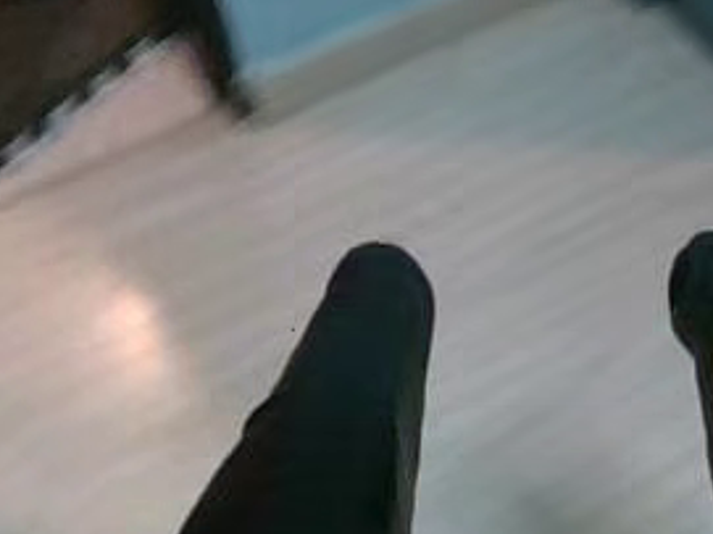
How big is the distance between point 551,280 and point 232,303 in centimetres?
27.7

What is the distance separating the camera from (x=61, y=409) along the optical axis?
0.935 m

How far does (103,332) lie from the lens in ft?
3.179

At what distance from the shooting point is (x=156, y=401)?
92.4cm

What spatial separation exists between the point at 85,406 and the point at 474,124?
1.400ft

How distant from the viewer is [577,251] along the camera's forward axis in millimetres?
926

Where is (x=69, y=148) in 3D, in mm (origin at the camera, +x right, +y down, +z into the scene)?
(-284, -121, 1094)

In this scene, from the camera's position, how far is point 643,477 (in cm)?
81.9

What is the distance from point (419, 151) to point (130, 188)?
280 mm

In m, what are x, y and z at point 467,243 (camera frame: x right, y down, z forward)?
(0.098, -0.022, 0.949)

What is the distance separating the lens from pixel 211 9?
944mm

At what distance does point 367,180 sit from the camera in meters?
1.010

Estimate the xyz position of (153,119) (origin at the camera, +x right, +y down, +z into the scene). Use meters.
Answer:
(-0.204, -0.151, 1.100)

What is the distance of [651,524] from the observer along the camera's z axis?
801 mm

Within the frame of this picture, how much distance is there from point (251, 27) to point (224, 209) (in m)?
0.172

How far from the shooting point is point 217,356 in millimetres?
937
